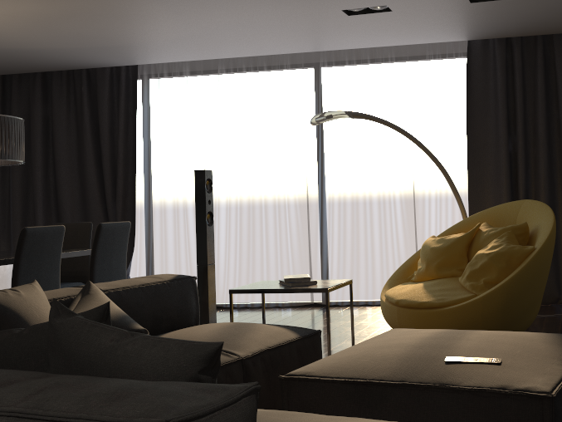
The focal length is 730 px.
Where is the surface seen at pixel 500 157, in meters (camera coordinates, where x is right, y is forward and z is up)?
(2.03, 6.54, 0.49)

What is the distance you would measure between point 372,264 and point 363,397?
15.4ft

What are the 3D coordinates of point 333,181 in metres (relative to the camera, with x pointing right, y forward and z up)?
(0.53, 7.42, 0.30)

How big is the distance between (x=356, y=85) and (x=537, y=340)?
188 inches

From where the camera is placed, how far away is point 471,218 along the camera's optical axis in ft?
18.7

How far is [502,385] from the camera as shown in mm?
2418

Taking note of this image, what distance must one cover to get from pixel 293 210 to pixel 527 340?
4.74 meters

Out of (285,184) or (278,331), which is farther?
(285,184)

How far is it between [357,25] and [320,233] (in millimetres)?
2324

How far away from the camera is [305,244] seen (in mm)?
7539

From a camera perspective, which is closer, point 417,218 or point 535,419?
point 535,419

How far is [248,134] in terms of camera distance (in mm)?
7733

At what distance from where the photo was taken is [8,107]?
835cm

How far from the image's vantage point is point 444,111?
7.13m

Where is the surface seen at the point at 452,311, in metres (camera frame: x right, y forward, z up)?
(1.06, 4.47, -0.62)

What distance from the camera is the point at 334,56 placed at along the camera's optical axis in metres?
7.44

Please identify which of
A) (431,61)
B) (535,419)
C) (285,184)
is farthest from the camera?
(285,184)

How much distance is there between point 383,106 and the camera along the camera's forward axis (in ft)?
23.9

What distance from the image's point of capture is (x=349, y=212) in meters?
7.40

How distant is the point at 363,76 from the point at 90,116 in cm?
290

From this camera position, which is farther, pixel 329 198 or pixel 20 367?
pixel 329 198

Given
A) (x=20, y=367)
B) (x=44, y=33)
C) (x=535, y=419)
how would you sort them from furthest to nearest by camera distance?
(x=44, y=33), (x=535, y=419), (x=20, y=367)

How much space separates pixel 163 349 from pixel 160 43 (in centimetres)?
527
